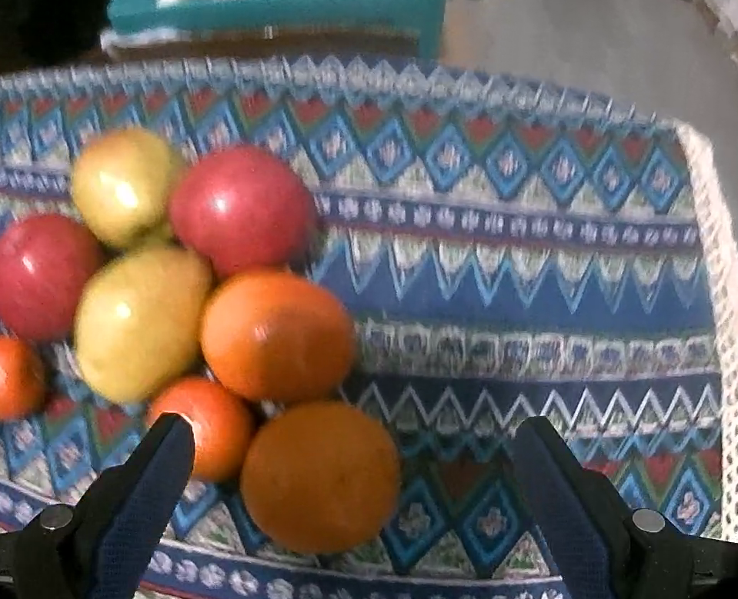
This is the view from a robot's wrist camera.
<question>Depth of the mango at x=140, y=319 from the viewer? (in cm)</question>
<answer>18.6</answer>
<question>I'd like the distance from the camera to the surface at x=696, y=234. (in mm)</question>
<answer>247</answer>
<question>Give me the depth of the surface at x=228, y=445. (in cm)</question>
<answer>18.6</answer>
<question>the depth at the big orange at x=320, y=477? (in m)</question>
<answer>0.166</answer>
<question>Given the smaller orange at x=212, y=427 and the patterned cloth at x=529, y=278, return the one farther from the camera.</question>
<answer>patterned cloth</answer>
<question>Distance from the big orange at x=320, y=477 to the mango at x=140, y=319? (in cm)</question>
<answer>10.0</answer>
